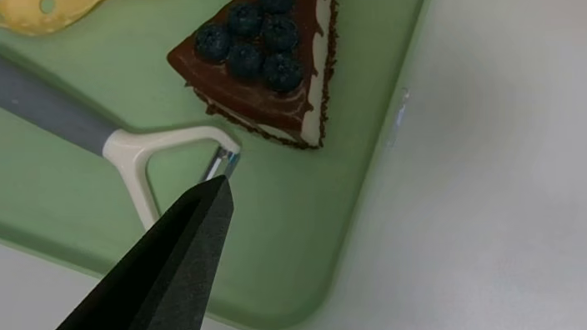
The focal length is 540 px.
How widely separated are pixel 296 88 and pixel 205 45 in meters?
0.042

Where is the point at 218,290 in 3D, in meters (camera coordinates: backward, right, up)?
(-0.288, -0.038, -0.066)

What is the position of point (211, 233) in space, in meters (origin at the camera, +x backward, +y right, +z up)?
(-0.110, -0.016, -0.014)

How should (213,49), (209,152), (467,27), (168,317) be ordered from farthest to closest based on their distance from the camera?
(209,152)
(467,27)
(213,49)
(168,317)

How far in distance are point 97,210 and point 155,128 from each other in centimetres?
5.3

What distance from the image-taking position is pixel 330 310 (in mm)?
275

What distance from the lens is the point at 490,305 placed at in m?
0.257

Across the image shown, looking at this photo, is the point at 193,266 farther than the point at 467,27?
No

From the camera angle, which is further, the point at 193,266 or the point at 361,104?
the point at 361,104

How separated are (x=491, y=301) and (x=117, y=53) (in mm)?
233

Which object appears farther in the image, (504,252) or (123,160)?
(123,160)

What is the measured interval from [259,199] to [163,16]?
108 mm

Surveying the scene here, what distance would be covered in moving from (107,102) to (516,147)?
21.4cm

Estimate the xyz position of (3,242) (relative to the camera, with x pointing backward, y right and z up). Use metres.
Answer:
(-0.313, -0.151, -0.042)

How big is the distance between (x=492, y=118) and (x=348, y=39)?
84mm

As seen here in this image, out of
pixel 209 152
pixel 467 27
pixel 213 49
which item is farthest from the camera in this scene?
pixel 209 152

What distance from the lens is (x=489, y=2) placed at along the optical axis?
26.9 cm

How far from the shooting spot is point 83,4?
0.993ft

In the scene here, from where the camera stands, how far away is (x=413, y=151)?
27.2 centimetres

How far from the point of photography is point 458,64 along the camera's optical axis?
27.0 cm

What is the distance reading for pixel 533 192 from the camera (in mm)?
256

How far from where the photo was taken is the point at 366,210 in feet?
0.902

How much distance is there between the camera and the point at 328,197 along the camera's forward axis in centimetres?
27.9
